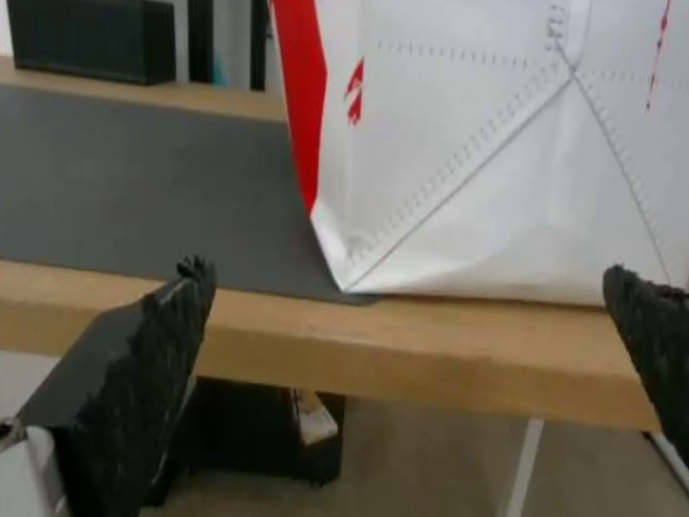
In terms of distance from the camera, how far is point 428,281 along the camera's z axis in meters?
0.227

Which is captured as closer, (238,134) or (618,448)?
(238,134)

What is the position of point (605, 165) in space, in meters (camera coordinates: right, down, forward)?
(0.125, -0.033, 0.214)

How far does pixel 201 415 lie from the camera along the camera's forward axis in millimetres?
1271

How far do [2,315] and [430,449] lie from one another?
4.229 feet

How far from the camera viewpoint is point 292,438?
1.235 meters

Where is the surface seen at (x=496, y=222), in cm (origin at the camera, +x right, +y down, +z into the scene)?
(7.3, -1.3, 21.9)

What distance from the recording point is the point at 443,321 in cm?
22.2

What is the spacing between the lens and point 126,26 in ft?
2.345

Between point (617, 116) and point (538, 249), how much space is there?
0.058 m

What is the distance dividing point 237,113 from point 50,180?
30.5cm

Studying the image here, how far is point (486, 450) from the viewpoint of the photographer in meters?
1.399

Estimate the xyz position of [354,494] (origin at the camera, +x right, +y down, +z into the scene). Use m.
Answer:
(0.028, 0.471, 1.211)

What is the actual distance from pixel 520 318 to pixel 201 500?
1104 millimetres

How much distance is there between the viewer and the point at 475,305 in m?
0.235

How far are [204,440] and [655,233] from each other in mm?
1167

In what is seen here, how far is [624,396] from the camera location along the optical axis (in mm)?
197

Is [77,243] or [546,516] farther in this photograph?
[546,516]

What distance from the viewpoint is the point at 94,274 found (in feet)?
0.786

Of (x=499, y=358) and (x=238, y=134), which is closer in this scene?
(x=499, y=358)

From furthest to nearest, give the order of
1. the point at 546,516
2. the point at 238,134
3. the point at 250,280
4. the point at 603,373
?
the point at 546,516 > the point at 238,134 > the point at 250,280 > the point at 603,373

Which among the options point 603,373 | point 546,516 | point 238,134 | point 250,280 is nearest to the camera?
point 603,373

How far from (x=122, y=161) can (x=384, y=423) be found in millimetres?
1167
